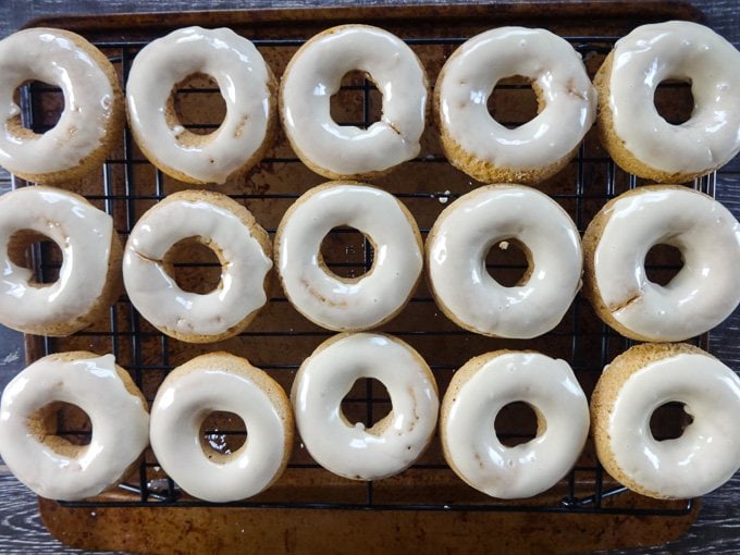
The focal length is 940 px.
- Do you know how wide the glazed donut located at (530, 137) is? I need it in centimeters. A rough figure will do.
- About 8cm, judging by the image.
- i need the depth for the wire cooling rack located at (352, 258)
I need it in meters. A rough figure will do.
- The depth is 0.52m.
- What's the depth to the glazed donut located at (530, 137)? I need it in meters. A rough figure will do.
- Somewhere near 0.47m.
